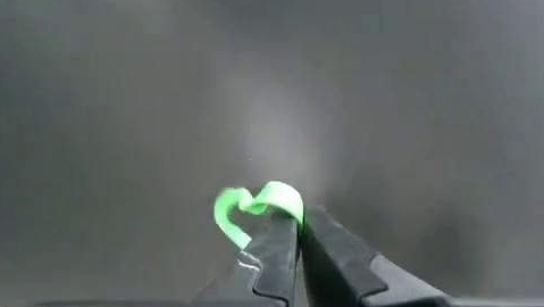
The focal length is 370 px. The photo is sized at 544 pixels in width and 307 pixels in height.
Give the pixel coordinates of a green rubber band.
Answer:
(256, 206)

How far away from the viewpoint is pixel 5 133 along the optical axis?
0.709ft

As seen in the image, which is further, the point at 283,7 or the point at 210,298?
the point at 283,7

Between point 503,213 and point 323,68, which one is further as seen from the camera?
point 323,68

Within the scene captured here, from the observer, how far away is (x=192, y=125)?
0.192 metres

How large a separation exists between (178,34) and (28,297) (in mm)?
167

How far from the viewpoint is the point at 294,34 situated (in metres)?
0.186

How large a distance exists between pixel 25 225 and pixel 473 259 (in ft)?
0.761

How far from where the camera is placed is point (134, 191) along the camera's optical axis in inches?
7.63

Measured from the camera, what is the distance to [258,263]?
69mm

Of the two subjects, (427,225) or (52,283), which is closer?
(427,225)

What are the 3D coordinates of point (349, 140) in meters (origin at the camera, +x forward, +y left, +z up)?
(0.174, -0.036, 0.006)

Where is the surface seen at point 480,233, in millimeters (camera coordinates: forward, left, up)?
(157, -90, -35)

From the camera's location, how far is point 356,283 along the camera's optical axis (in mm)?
62

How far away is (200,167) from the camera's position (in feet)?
0.616

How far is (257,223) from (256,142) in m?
0.039

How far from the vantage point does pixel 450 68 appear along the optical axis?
16.9 cm

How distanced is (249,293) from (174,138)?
14.6cm
